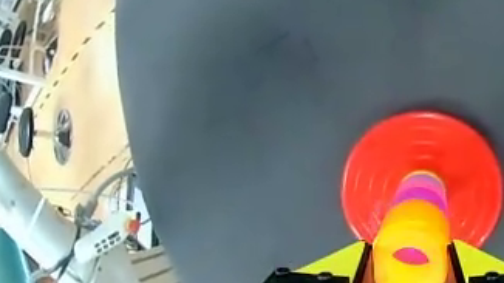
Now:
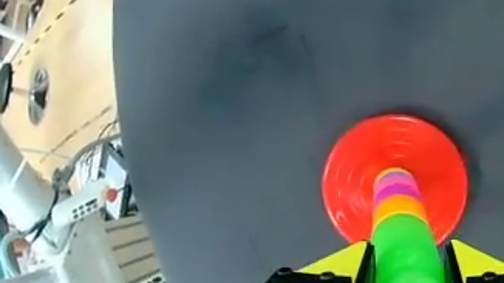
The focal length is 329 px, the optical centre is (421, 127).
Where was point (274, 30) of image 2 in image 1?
[276, 37]
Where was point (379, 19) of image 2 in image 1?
[385, 11]
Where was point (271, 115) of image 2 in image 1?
[281, 127]
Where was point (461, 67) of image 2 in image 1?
[480, 51]
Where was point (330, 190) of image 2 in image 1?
[350, 201]
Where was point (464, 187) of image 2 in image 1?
[498, 184]
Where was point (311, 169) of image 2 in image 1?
[329, 180]
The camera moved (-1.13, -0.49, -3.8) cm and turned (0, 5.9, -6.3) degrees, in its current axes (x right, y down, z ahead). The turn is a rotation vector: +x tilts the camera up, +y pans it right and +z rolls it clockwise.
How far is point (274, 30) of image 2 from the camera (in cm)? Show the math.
Match in image 1: (276, 37)
Lens distortion: too large to triangulate
Depth ≈ 38.8 cm
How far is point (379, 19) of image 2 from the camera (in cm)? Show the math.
Match in image 1: (385, 11)
Lens distortion: too large to triangulate
Depth ≈ 39.9 cm
